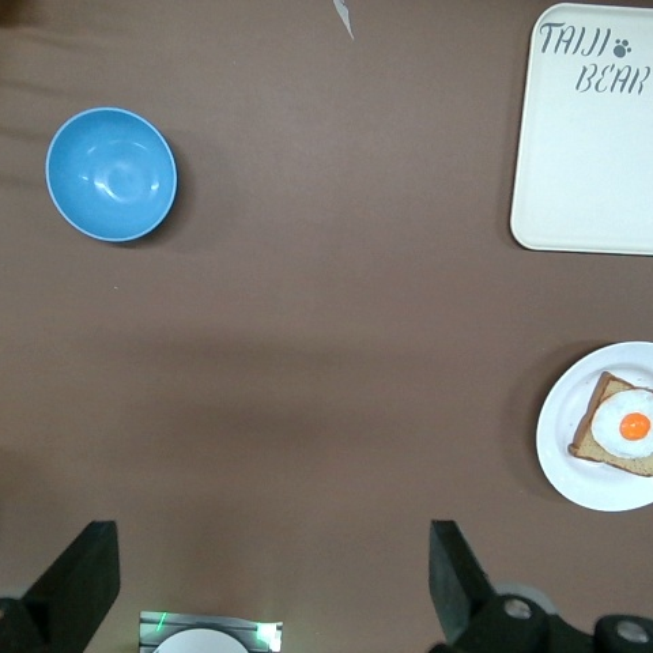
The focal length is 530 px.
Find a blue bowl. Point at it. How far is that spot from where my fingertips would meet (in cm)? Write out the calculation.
Where the fingertips would meet: at (276, 531), depth ≈ 16.4 cm
Blue bowl: at (109, 163), depth ≈ 57.6 cm
Forward = object depth - fingertip depth = 57.6 - 16.4 = 41.2 cm
Right of the fingertips ≈ -20.9 cm
Down from the fingertips ≈ -24.8 cm
Total distance = √(forward² + right² + down²) = √(41.2² + (-20.9)² + (-24.8)²) = 52.4 cm
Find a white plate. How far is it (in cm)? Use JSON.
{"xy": [596, 486], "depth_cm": 67.0}
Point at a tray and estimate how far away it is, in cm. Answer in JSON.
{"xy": [629, 157], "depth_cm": 60.6}
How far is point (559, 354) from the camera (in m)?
0.656
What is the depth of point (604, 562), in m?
0.720
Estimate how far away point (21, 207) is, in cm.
59.6
